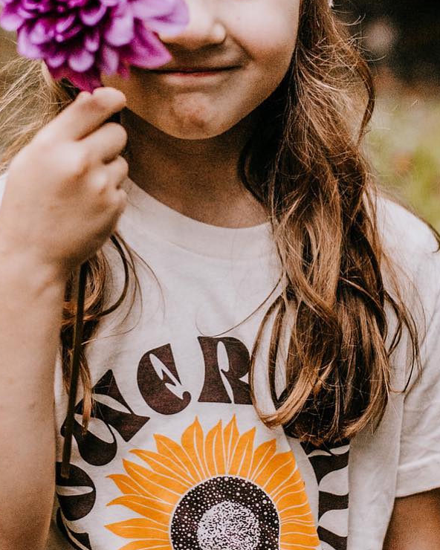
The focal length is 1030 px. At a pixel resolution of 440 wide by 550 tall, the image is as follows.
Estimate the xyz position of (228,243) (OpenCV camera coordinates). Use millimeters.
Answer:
(9, -36, 1170)

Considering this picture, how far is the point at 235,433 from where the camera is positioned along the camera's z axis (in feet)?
3.75

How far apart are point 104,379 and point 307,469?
258 millimetres

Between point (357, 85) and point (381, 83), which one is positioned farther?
point (381, 83)

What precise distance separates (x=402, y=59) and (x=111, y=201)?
7.91 m

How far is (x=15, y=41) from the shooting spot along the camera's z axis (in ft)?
2.86

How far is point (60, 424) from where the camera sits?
1.10m

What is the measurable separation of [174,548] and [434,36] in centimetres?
961

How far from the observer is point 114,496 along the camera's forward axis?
3.69 feet

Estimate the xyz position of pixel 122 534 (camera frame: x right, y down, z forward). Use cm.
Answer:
(-11, 28, 113)

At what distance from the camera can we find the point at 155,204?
1.15m

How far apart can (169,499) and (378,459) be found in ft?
0.87

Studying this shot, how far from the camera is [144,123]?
113 cm

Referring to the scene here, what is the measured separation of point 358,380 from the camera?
3.86ft

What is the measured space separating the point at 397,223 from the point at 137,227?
0.34m

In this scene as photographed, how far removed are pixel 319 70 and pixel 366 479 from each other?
1.61ft

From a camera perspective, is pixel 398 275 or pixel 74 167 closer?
pixel 74 167

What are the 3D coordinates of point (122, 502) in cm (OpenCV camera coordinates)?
(-11, 25, 112)

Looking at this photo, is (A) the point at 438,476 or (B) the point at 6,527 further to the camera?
(A) the point at 438,476

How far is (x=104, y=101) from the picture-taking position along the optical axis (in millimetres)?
880

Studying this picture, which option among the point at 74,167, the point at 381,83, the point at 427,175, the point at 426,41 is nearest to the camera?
the point at 74,167

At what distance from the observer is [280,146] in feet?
4.03

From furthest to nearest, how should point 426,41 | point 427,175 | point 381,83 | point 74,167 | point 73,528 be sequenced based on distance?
point 426,41 > point 381,83 > point 427,175 > point 73,528 > point 74,167
